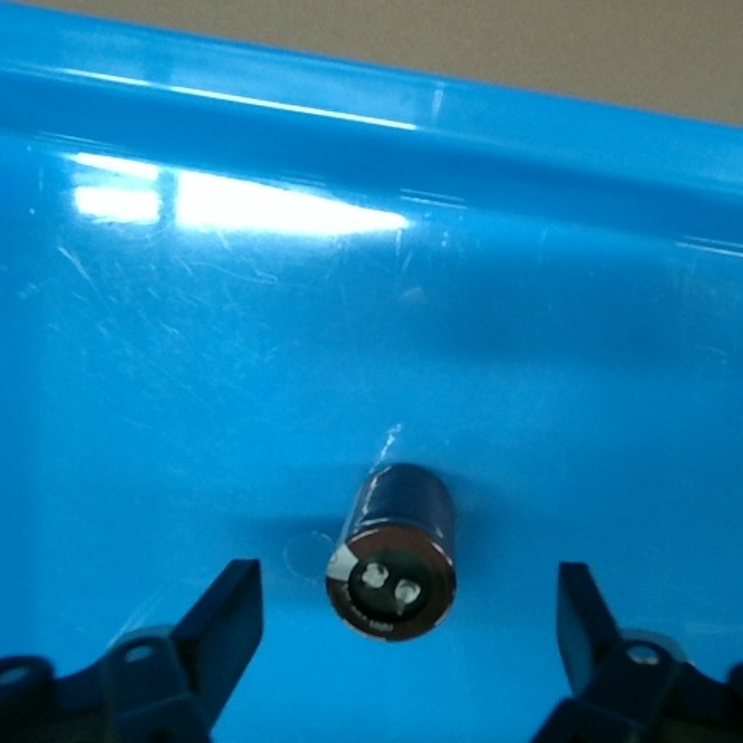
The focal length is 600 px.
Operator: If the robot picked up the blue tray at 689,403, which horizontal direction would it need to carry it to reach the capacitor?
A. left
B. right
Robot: A. left
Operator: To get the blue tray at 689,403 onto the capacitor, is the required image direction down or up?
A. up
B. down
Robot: B. down
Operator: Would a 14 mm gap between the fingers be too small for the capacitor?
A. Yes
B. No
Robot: A. Yes
